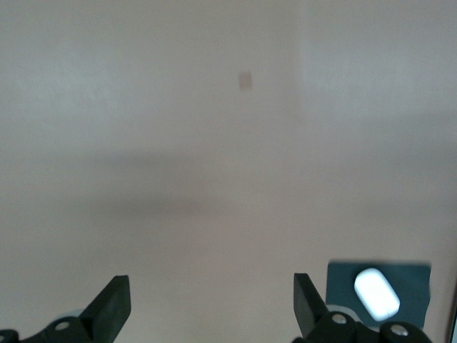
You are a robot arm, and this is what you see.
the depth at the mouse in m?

0.549m.

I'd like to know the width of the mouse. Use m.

0.065m.

